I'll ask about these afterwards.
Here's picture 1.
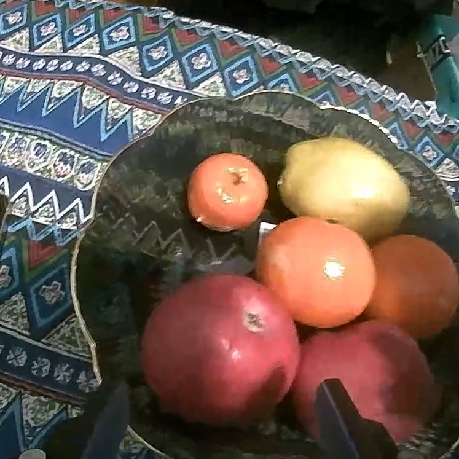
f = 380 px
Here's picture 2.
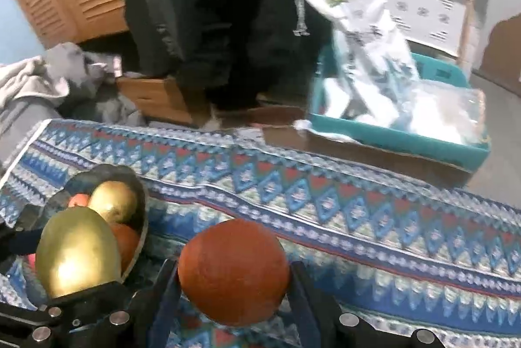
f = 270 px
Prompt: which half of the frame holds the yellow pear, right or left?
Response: Left

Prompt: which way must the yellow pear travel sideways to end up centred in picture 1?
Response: Left

